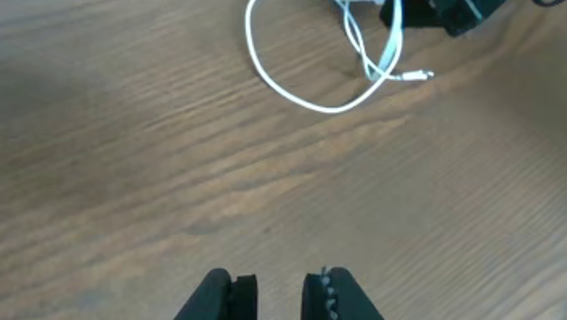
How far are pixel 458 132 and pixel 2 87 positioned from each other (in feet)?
1.161

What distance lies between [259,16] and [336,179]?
15.2cm

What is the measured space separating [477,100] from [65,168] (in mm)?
341

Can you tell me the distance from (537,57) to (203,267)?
1.230 feet

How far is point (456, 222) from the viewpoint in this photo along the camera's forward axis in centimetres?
41.0

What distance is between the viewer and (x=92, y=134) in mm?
360

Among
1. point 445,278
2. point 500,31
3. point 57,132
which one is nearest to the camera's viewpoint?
point 57,132

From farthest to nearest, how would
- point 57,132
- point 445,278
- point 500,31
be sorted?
point 500,31
point 445,278
point 57,132

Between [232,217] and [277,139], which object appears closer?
[232,217]

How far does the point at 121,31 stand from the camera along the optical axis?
1.293ft

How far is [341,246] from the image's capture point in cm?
37.8

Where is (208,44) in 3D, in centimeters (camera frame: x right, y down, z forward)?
(-6.0, -9.2, 41.0)

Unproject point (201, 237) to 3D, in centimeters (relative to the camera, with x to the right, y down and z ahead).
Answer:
(-5.5, 5.1, 35.5)

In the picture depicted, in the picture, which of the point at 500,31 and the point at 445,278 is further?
the point at 500,31

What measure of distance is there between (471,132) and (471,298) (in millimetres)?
137

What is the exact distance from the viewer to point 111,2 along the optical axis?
401 millimetres

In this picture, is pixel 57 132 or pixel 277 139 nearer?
pixel 57 132

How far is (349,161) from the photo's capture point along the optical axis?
0.404 m

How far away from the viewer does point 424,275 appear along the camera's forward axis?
0.387m

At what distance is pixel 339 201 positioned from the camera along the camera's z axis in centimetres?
39.0

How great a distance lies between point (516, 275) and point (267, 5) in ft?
0.962

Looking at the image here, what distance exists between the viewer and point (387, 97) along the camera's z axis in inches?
17.16

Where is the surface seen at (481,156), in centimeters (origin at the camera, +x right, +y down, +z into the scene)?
(16.5, -0.3, 43.8)
